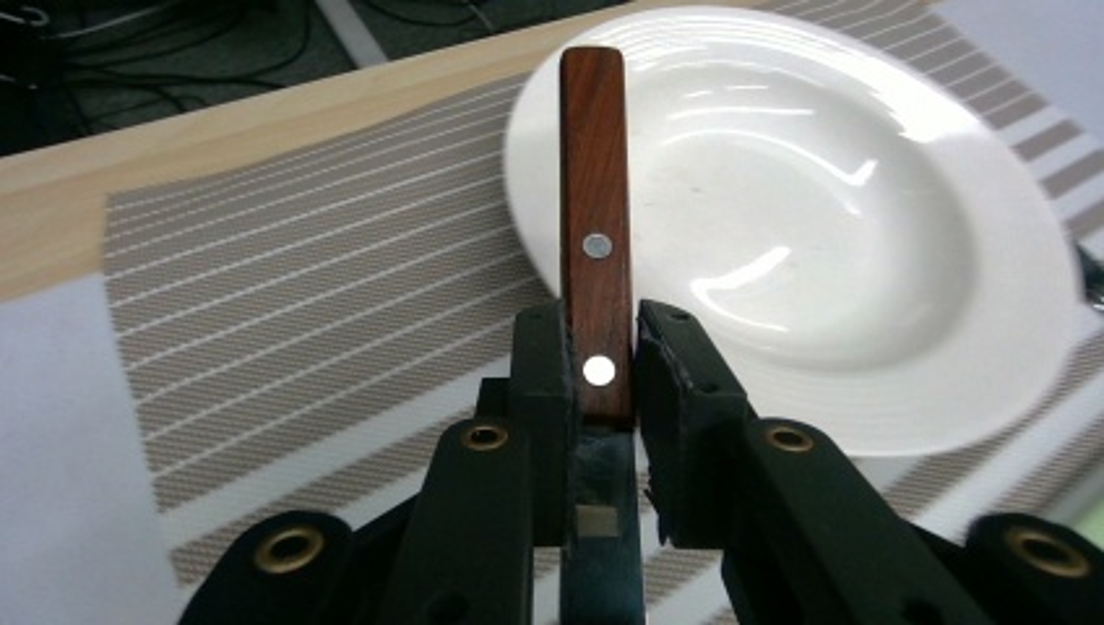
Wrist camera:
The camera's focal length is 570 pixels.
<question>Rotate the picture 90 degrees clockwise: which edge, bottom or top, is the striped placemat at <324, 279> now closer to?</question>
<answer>Top</answer>
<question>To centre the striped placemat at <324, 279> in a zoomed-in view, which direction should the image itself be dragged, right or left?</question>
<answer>Right</answer>
